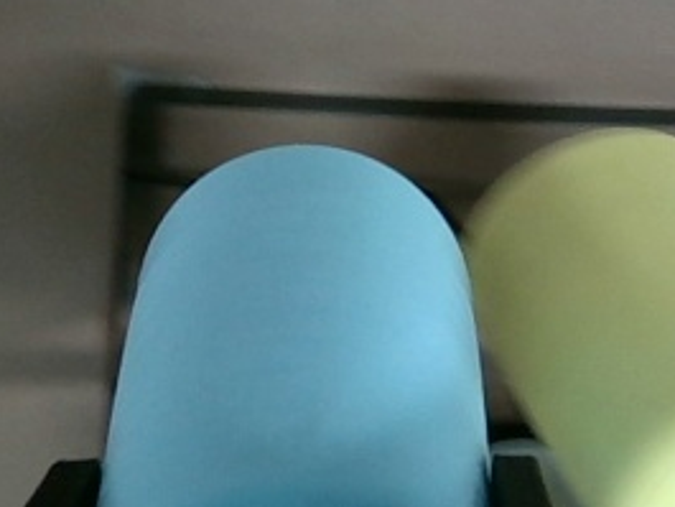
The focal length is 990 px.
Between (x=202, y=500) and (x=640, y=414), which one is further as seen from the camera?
(x=640, y=414)

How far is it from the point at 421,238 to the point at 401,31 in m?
0.14

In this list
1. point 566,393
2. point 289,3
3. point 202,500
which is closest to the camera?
point 202,500

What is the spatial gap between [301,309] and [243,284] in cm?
1.2

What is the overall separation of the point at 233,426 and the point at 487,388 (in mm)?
193

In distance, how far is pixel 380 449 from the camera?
13.7 cm

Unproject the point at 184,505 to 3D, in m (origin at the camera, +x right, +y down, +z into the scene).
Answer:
(-0.019, 0.031, 0.130)

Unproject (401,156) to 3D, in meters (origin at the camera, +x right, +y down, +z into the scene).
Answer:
(0.021, -0.032, 0.322)

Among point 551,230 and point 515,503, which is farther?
point 551,230

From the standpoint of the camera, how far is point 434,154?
324 millimetres

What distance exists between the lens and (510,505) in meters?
0.14

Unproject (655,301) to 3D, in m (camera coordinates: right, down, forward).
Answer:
(0.062, 0.009, 0.194)

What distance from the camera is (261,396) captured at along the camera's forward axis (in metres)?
0.14

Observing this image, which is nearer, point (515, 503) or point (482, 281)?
point (515, 503)

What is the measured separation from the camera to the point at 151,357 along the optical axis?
0.16 m

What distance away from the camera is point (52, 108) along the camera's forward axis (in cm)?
29.5

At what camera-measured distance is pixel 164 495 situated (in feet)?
0.43

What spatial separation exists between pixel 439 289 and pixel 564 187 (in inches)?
2.38

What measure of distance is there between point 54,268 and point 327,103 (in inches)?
4.01

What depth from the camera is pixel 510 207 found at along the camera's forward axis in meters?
0.23

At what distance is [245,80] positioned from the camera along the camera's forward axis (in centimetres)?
30.1

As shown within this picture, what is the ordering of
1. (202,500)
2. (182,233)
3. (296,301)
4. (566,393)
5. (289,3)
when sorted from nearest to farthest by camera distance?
(202,500)
(296,301)
(182,233)
(566,393)
(289,3)

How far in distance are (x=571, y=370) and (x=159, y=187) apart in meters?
0.16
